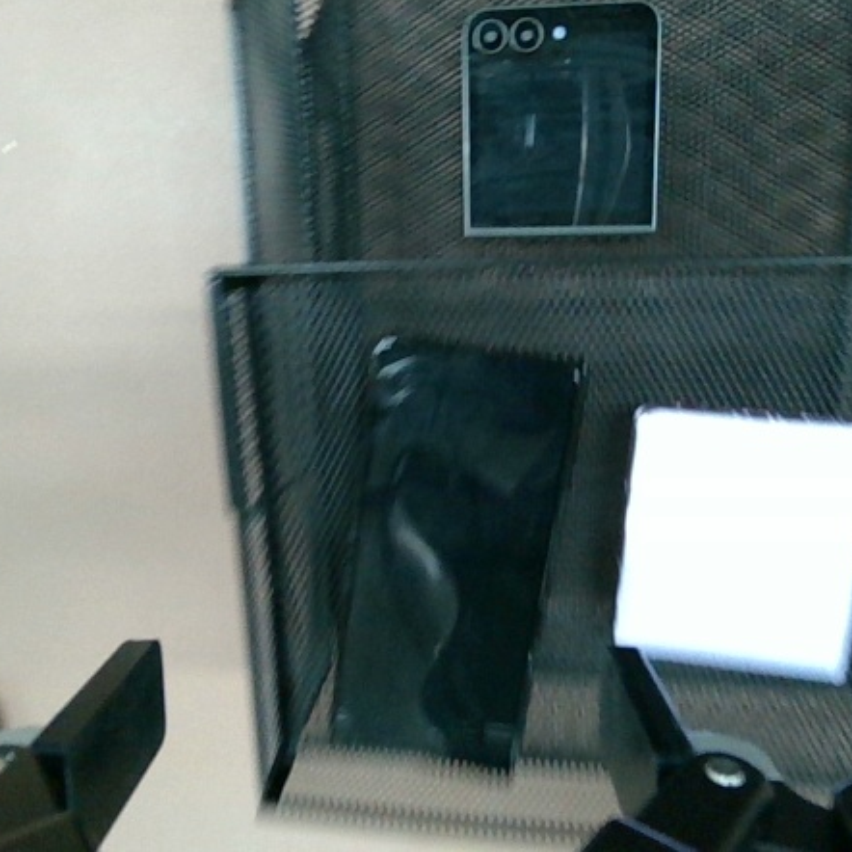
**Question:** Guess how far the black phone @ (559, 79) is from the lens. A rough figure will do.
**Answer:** about 0.27 m

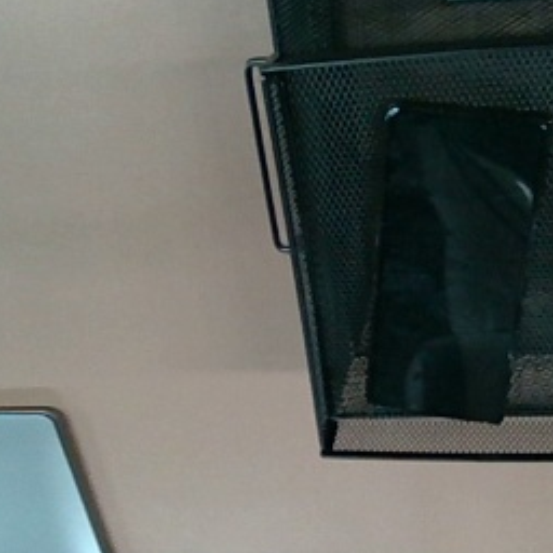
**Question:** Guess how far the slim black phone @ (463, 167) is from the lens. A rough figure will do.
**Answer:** about 0.36 m

